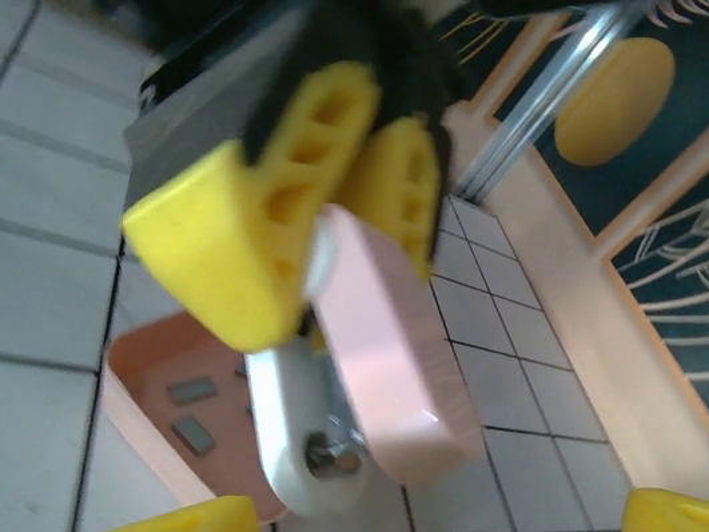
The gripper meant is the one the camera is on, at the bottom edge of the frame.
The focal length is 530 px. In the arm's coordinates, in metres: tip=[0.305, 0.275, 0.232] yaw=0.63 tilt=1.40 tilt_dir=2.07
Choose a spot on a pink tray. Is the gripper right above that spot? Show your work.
Pink tray: at (134, 435)
Where the gripper would land: below the picture
Gap right in the picture ≈ -0.050 m
Gap up in the picture ≈ 0.128 m
Picture right, in the arm's axes = (cos(yaw), sin(yaw)) = (cos(0.63), sin(0.63)) = (0.808, 0.589)
Picture up, in the arm's axes = (-sin(yaw), cos(yaw)) = (-0.589, 0.808)
Move = gap right × picture right + gap up × picture up = -0.050 × (0.808, 0.589) + 0.128 × (-0.589, 0.808) = (-0.116, 0.074) m
Target = tip + move = (0.305, 0.275) + (-0.116, 0.074) = (0.189, 0.349) m
Distance to move = √((-0.116)² + 0.074²) = 0.138 m
Lined up (within 0.02 m)? 0.138 ≥ 0.02, so no
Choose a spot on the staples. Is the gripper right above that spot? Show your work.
Staples: at (194, 435)
Where the gripper would land: below the picture
Gap right in the picture ≈ -0.021 m
Gap up in the picture ≈ 0.150 m
Picture right, in the arm's axes = (cos(yaw), sin(yaw)) = (cos(0.63), sin(0.63)) = (0.808, 0.589)
Picture up, in the arm's axes = (-sin(yaw), cos(yaw)) = (-0.589, 0.808)
Move = gap right × picture right + gap up × picture up = -0.021 × (0.808, 0.589) + 0.150 × (-0.589, 0.808) = (-0.105, 0.109) m
Target = tip + move = (0.305, 0.275) + (-0.105, 0.109) = (0.200, 0.384) m
Distance to move = √((-0.105)² + 0.109²) = 0.151 m
Lined up (within 0.02 m)? 0.151 ≥ 0.02, so no
